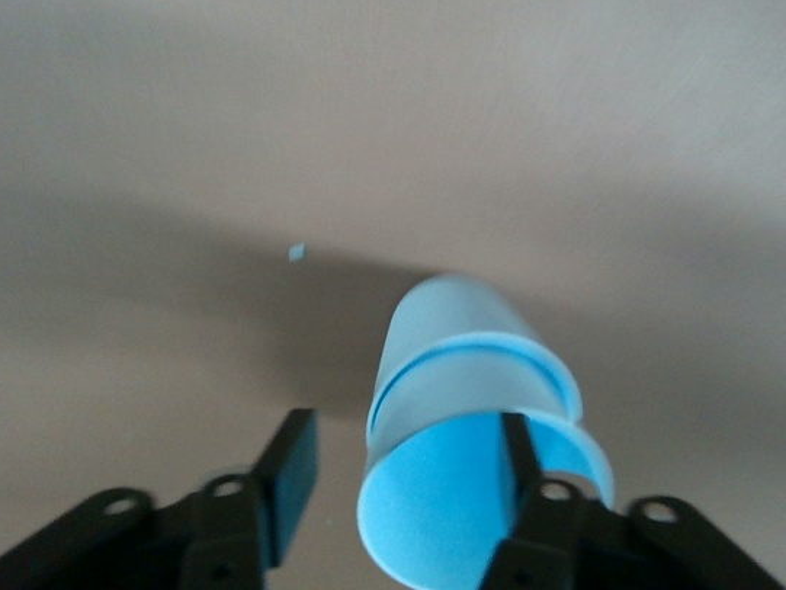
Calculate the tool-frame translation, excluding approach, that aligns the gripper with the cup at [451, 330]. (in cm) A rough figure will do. Right by 1 cm and up by 3 cm.
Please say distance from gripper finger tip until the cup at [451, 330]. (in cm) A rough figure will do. 5 cm.
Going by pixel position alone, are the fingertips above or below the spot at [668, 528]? Above.
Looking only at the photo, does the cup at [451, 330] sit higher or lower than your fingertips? Higher.
